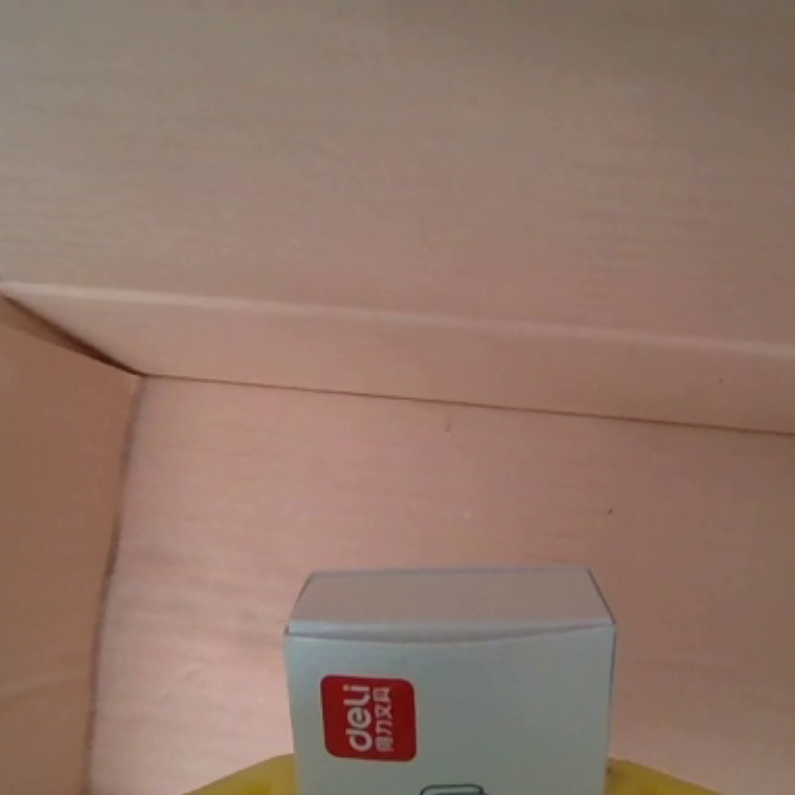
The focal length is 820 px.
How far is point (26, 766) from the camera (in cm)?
13.0
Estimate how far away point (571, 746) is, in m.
0.076
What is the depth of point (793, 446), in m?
0.138
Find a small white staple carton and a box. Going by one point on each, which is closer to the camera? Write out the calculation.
Small white staple carton: pixel (448, 687), depth ≈ 7.3 cm
Box: pixel (727, 379), depth ≈ 10.8 cm
Comparison: 7.3 < 10.8
Answer: small white staple carton
